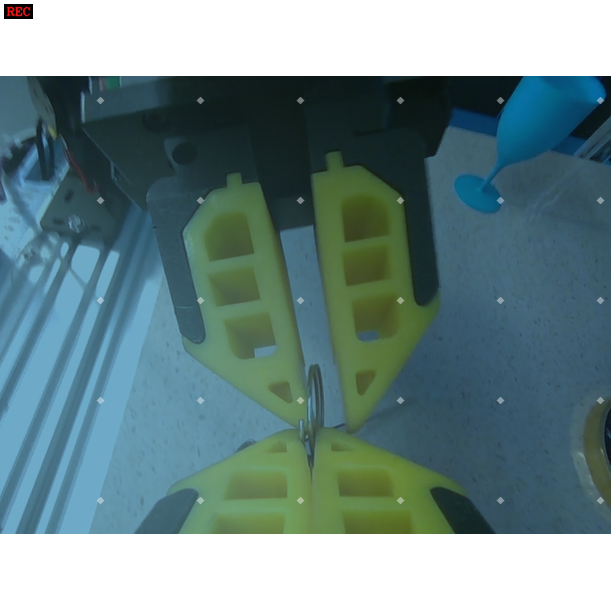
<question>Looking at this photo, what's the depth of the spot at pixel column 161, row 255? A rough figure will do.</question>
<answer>about 9 cm</answer>
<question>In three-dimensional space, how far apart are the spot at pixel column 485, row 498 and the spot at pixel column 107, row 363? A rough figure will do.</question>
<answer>about 36 cm</answer>
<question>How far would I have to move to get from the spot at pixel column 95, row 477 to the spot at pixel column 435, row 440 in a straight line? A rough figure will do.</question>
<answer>about 29 cm</answer>
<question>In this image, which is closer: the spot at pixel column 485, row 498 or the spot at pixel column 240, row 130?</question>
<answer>the spot at pixel column 240, row 130</answer>
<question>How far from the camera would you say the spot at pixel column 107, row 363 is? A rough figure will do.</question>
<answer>about 32 cm</answer>
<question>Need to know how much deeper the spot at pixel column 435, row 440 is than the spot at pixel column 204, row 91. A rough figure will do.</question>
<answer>about 26 cm</answer>
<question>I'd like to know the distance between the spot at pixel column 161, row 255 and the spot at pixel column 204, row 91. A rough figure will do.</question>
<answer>about 4 cm</answer>
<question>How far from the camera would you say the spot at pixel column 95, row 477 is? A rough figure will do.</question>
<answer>about 28 cm</answer>
